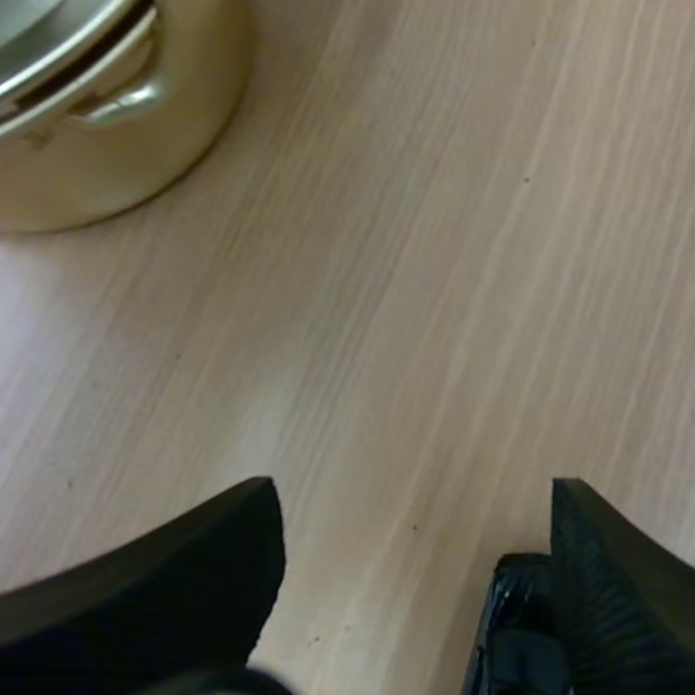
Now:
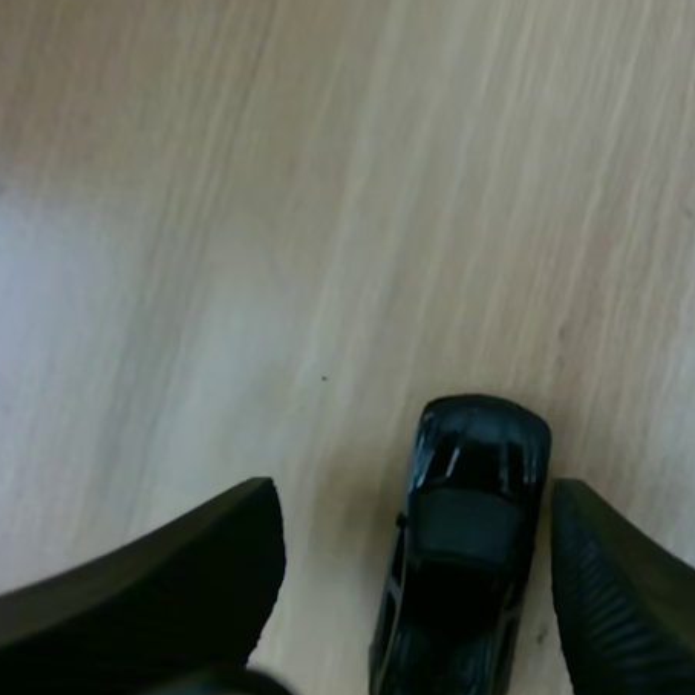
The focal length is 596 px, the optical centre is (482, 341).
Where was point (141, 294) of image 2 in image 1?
[276, 447]
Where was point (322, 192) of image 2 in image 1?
[427, 382]
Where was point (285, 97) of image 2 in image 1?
[406, 309]
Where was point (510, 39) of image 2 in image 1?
[575, 285]
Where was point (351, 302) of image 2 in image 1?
[442, 469]
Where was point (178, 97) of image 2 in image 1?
[325, 300]
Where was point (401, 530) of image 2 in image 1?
[480, 661]
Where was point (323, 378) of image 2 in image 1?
[414, 528]
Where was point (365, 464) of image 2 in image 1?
[440, 601]
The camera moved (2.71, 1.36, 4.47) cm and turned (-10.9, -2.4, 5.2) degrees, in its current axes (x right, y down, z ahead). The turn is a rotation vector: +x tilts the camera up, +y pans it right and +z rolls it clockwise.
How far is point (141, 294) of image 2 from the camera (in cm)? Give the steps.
In image 1: (276, 447)
Lens distortion: small
Corrected for the turn = (276, 447) rotated by (10.9, 2.4, -5.2) degrees = (312, 349)
Parallax in x = 312 - 141 = 171 px
Pixels from centre = 312 - 482 = -170 px
Depth = (focal length × move right - pixels from centre × move ahead) / parallax = (596 × 2.71 - (-170) × 4.47) / 171 = (1615.16 - (-759.9)) / 171 = 2375.06 / 171 = 13.9 cm
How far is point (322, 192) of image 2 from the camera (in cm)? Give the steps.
In image 1: (427, 382)
Lens distortion: small
Corrected for the turn = (427, 382) rotated by (10.9, 2.4, -5.2) degrees = (451, 272)
Parallax in x = 451 - 322 = 129 px
Pixels from centre = 451 - 482 = -31 px
Depth = (focal length × move right - pixels from centre × move ahead) / parallax = (596 × 2.71 - (-31) × 4.47) / 129 = (1615.16 - (-138.57)) / 129 = 1753.73 / 129 = 13.6 cm
